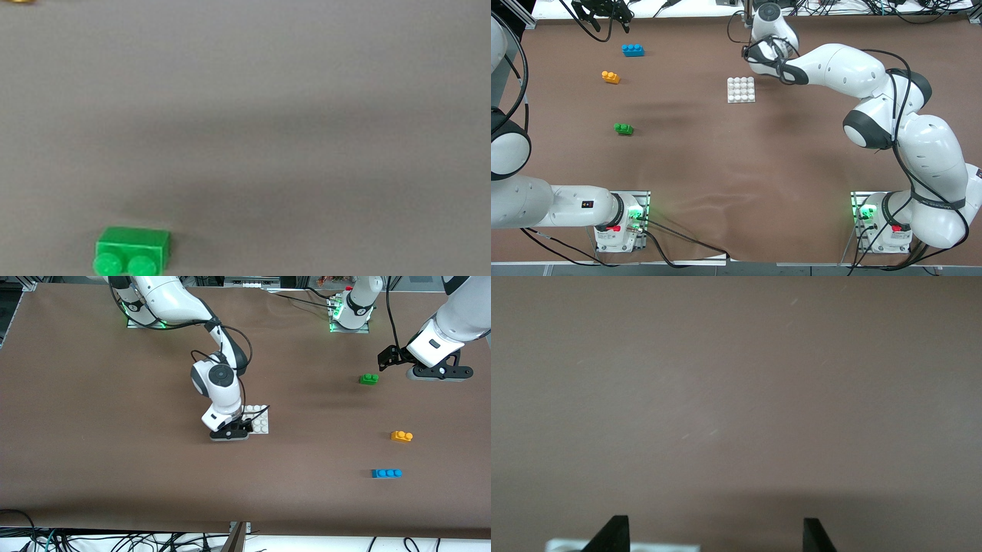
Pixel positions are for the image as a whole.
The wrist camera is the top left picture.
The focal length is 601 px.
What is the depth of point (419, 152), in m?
0.570
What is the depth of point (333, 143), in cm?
57.1
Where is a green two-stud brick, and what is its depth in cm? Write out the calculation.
Location: (132, 255)
Endpoints: (95, 252), (167, 256)
Span in pixels = sqrt((167 - 95)^2 + (256 - 252)^2) = 72 px
Physical span ≈ 6.8 cm
Distance from the camera = focal length * physical span / span in pixels = 601 * 6.8 / 72 = 56.8 cm
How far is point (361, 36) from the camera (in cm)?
55.1
